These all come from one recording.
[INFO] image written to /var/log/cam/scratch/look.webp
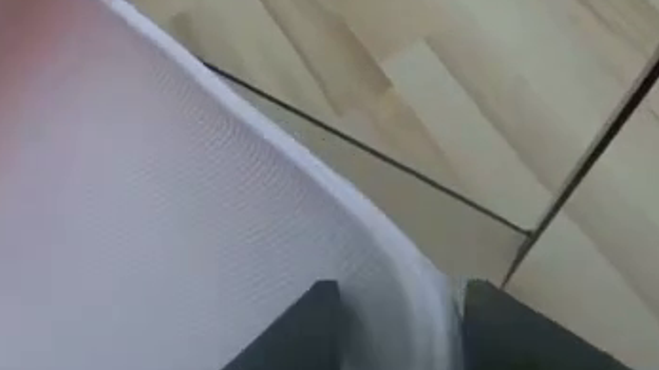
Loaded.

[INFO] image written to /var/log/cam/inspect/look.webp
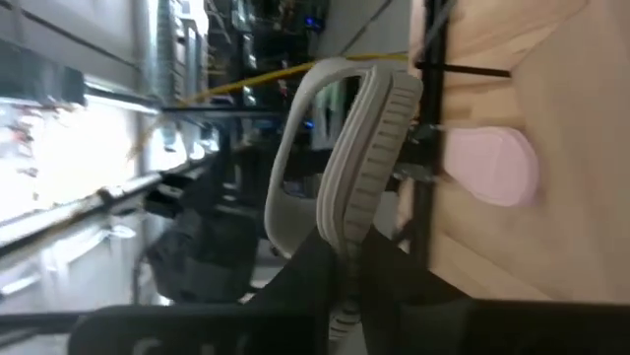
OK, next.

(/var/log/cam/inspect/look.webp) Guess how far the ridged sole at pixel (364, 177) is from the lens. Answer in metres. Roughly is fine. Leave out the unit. 0.09
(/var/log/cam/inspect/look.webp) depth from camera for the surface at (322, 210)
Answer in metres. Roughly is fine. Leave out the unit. 0.09
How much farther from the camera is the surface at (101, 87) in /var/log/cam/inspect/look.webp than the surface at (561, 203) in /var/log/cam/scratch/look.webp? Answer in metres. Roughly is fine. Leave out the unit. 3.13
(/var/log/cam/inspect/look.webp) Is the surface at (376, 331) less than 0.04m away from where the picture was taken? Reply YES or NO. NO
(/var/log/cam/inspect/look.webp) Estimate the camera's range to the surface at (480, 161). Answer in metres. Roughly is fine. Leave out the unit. 0.45
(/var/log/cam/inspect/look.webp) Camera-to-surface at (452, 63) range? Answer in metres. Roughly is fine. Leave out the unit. 0.64
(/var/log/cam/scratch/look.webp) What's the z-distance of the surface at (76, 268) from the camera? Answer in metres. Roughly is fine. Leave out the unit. 0.13
